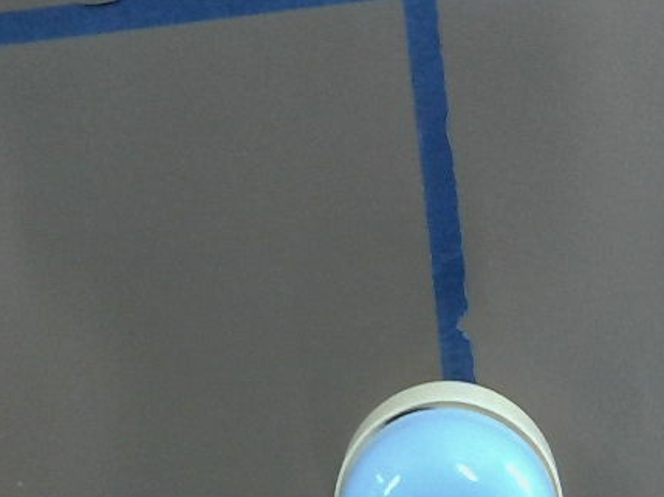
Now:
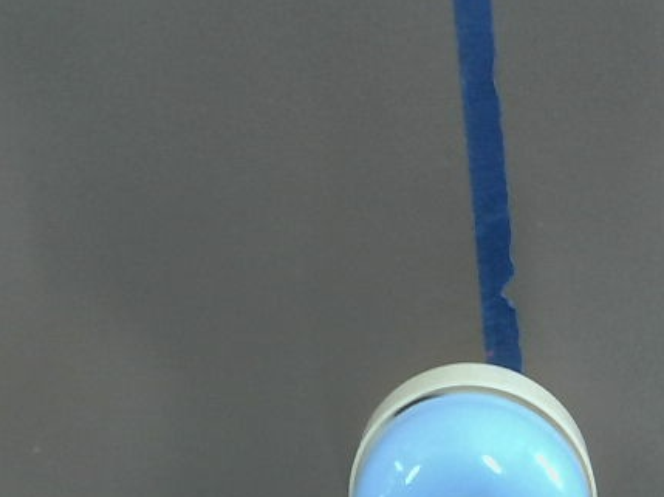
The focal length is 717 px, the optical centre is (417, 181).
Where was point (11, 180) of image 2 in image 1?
[5, 229]
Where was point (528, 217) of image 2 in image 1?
[480, 256]
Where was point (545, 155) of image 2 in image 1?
[494, 201]
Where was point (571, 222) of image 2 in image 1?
[519, 260]
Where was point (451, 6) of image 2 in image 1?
[408, 69]
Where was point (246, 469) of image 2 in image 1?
[225, 495]
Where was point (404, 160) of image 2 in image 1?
[368, 206]
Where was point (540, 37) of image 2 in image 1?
[488, 96]
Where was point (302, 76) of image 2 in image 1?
[275, 132]
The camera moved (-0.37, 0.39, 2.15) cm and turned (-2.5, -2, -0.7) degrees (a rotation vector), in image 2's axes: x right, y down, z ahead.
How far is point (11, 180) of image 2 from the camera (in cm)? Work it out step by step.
In image 1: (5, 229)
Lens distortion: small
With the camera's turn undone = (5, 229) rotated by (2.5, 2, 0.7) degrees = (38, 192)
Shift in x = 38 - 11 = 27 px
Pixels from centre = 38 - 417 = -379 px
Depth = (focal length * move right - pixels from centre * move ahead) / shift = (717 * (-0.37) - (-379) * 2.15) / 27 = (-265.29 - (-814.85)) / 27 = 549.56 / 27 = 20.4 cm
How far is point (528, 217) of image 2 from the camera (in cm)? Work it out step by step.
In image 1: (480, 256)
Lens distortion: small
With the camera's turn undone = (480, 256) rotated by (2.5, 2, 0.7) degrees = (504, 226)
Shift in x = 504 - 528 = -24 px
Pixels from centre = 504 - 417 = 87 px
Depth = (focal length * move right - pixels from centre * move ahead) / shift = (717 * (-0.37) - 87 * 2.15) / (-24) = (-265.29 - 187.05) / (-24) = -452.34 / (-24) = 18.8 cm
